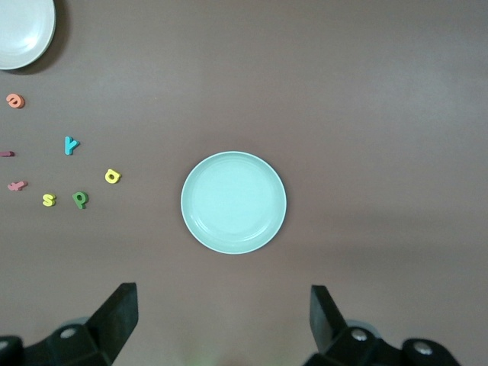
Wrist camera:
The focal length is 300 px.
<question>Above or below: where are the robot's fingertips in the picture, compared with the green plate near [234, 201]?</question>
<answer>below</answer>
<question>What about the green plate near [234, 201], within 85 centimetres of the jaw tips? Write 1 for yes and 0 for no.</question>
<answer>1</answer>
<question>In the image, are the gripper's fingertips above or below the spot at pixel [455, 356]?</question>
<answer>above</answer>
